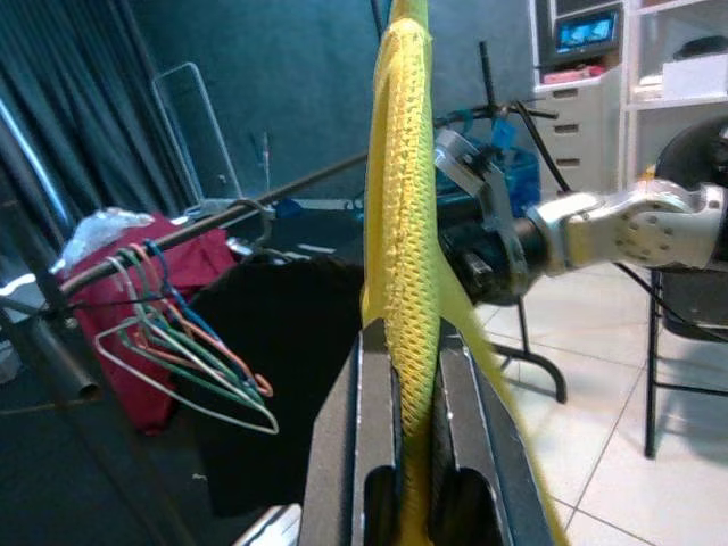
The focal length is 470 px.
Which is farther away in this picture, the spot at pixel (644, 211) or the spot at pixel (400, 428)?

That would be the spot at pixel (644, 211).

Which is nearer to the camera, would you say: the spot at pixel (432, 481) or the spot at pixel (701, 205)?

Looks like the spot at pixel (432, 481).

What's the camera's distance to the spot at pixel (365, 398), in cm? Round it.

The camera is 7 centimetres from the spot at pixel (365, 398).

Straight-line distance, the spot at pixel (457, 471) to the spot at pixel (400, 428), in cm? Round it.

Around 1 centimetre, point to point.

The spot at pixel (446, 328) — depth, in cm? Round it.

Depth: 9 centimetres.

How much distance separates the camera from the spot at pixel (457, 471), in cm? Round it.

I'd estimate 7 centimetres.

